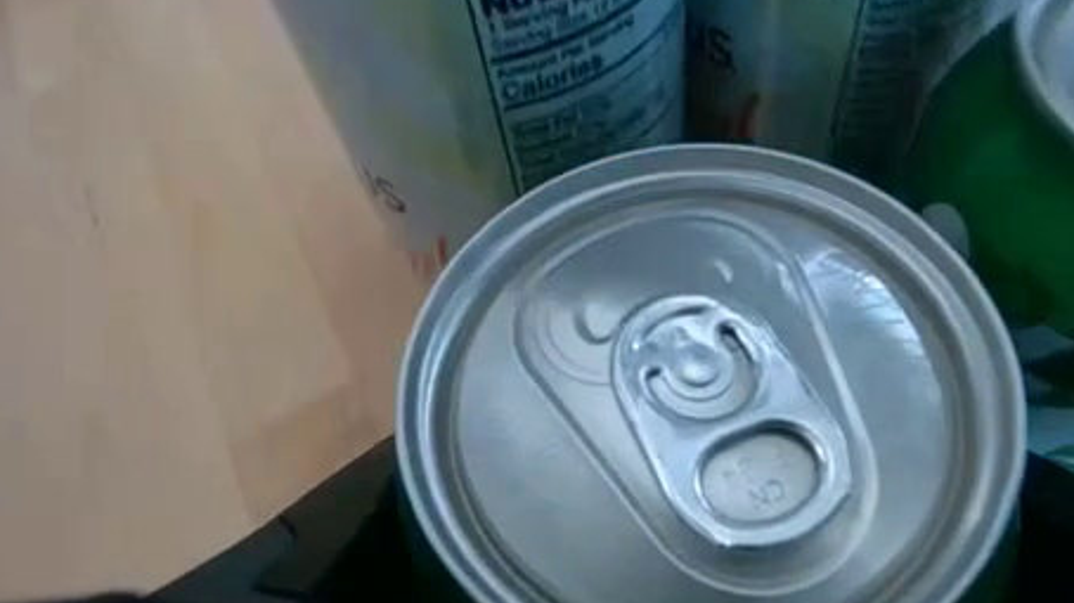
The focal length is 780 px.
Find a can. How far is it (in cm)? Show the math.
Pixel: (708, 410)
Edge pixels: (400, 452), (1023, 452)
Size in pixels = 1023 − 400 = 623 px
Physical size ≈ 5.8 cm
Depth = focal length × physical size ÷ size in pixels = 780 × 5.8 ÷ 623 = 7.3 cm
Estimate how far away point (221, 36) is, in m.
0.39
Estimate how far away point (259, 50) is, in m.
0.38
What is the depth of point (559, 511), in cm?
7.1
